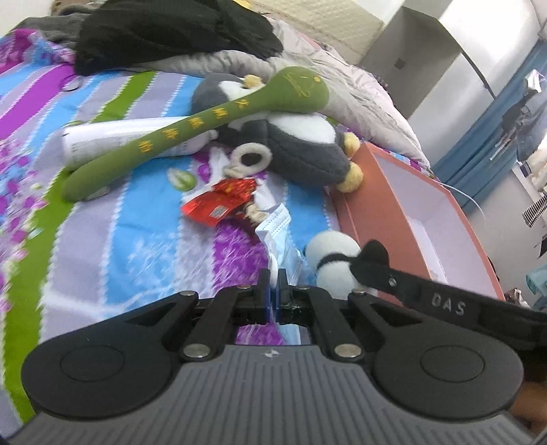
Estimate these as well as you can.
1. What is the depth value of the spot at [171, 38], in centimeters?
42.0 cm
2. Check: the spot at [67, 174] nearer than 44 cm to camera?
yes
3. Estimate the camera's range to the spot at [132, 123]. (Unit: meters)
0.291 m
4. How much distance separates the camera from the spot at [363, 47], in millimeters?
1636 mm
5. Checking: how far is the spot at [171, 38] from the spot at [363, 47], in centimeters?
180.9 cm
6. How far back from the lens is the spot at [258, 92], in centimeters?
36.2 cm
